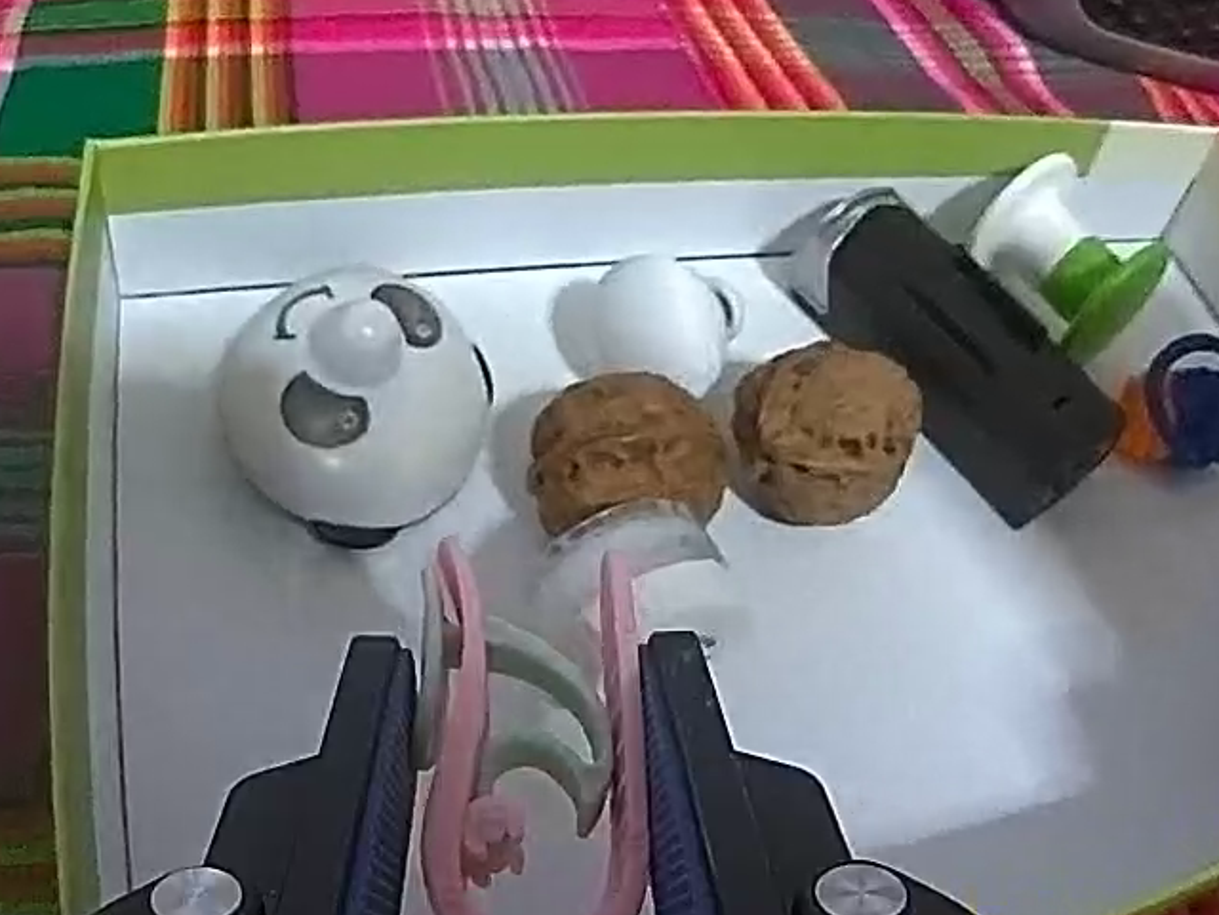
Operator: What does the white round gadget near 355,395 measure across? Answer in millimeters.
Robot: ~40 mm
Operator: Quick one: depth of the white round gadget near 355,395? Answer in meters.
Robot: ~0.170 m
